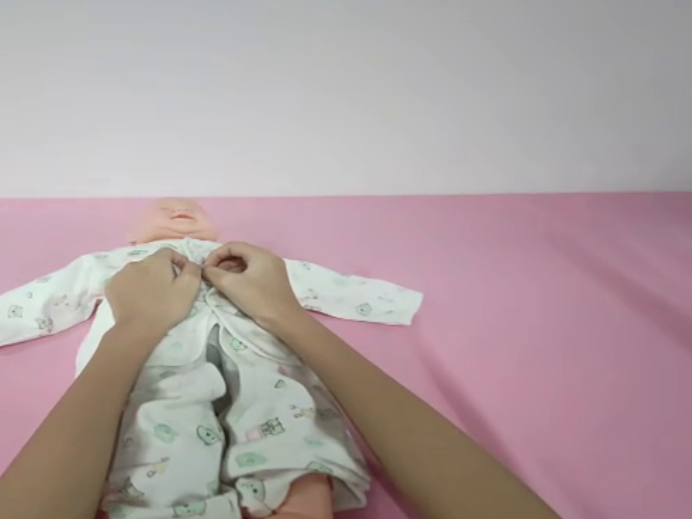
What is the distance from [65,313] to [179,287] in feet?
0.528

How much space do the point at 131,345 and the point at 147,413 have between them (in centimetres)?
6.1

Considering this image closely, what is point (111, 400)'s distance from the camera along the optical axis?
0.246 m

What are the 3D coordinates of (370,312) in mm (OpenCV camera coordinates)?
(25, 76, 527)

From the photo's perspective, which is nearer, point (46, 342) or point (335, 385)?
point (335, 385)

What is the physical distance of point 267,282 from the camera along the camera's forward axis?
36.7 centimetres

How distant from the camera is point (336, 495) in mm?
288

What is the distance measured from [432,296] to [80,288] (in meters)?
0.406

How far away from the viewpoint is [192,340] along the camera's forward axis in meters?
0.329

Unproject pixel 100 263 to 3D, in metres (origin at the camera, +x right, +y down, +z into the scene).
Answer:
(-0.245, 0.000, 0.410)

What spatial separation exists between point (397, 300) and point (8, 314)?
0.422 m

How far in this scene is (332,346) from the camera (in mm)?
343

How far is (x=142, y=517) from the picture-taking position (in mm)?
203

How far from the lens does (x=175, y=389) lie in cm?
27.3

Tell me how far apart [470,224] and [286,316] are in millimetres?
541

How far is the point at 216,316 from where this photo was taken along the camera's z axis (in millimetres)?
351

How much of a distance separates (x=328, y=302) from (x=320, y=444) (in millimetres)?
257

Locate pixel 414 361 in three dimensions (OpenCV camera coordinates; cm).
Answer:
(6.2, 13.0, 47.0)

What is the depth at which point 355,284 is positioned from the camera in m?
0.538
